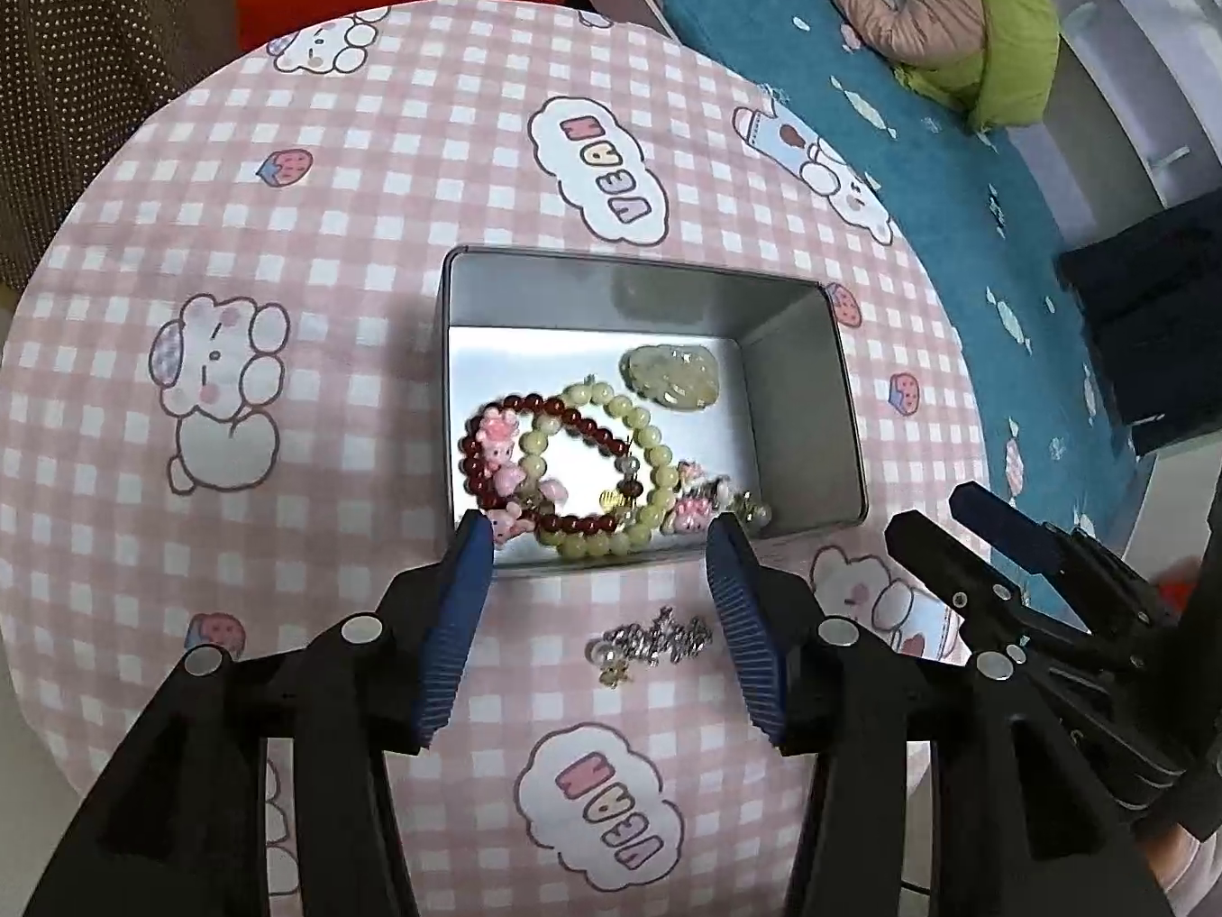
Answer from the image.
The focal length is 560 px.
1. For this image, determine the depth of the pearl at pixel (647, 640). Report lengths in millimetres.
207 mm.
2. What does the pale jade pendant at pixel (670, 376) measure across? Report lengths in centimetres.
2.8 cm.
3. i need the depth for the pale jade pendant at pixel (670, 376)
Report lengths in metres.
0.232 m.
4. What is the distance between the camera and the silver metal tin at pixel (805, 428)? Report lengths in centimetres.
21.4 cm.
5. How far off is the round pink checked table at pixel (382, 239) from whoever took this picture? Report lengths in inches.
8.5 in.
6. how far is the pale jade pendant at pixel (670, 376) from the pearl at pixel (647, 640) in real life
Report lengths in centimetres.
11.0 cm.
